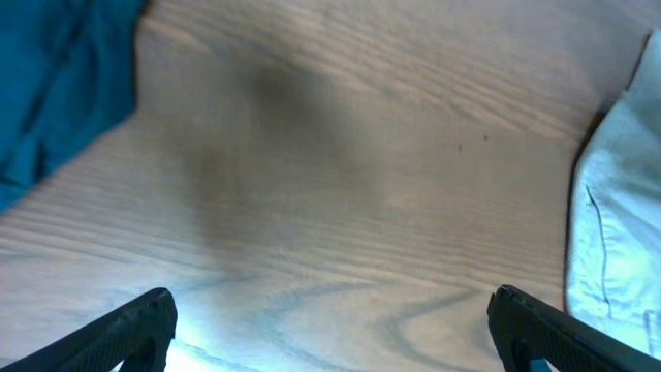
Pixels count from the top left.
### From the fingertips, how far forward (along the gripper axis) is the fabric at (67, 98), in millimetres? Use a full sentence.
The fabric at (67, 98) lies ahead of the gripper tips, along the gripper axis, by 151 millimetres.

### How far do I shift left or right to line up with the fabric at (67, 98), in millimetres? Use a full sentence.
Taken left-right from the claw, the fabric at (67, 98) is located 175 millimetres left.

